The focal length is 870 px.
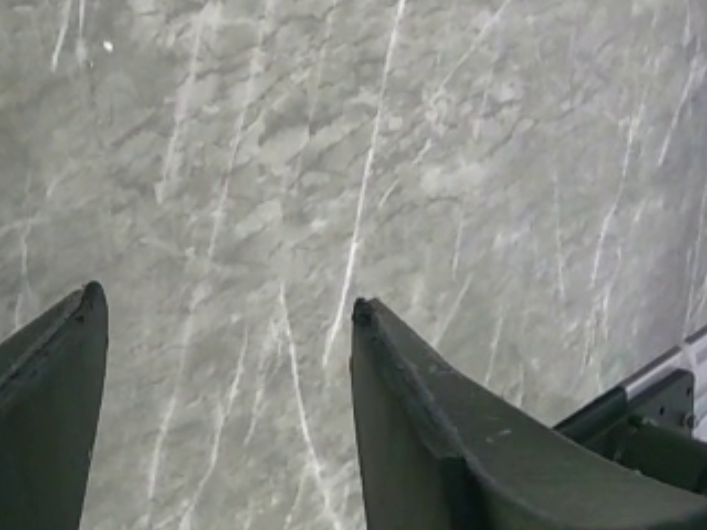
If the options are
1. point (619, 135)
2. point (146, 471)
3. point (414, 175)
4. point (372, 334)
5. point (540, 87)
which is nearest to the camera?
point (372, 334)

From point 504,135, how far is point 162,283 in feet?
0.717

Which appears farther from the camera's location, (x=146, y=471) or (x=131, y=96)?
(x=146, y=471)

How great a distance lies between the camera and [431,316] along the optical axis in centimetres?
44.4

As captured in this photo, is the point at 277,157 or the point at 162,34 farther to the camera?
the point at 277,157

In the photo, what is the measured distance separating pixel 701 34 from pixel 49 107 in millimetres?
482

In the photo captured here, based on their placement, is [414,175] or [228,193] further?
[414,175]

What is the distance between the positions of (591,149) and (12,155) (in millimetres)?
359

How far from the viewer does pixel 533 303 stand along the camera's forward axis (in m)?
0.509

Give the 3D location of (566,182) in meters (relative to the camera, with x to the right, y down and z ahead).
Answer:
(0.122, -0.049, 0.513)

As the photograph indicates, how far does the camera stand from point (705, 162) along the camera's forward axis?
2.103 ft

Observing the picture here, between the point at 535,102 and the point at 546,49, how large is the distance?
3.0 cm

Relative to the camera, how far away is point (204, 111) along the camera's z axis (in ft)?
1.059

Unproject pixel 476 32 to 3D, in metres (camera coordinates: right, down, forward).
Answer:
(0.060, -0.116, 0.431)

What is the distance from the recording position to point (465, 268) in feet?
1.499

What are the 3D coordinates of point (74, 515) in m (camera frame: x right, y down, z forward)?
(-0.041, 0.037, 0.125)

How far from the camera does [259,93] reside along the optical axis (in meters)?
0.341

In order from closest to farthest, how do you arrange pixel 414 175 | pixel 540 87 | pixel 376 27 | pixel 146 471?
pixel 146 471 → pixel 376 27 → pixel 414 175 → pixel 540 87

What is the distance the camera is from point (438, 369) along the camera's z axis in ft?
0.361

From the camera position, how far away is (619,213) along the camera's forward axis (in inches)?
22.20

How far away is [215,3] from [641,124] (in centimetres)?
34.1

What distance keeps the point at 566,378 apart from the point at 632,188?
13.0 cm

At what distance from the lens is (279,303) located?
36.7cm
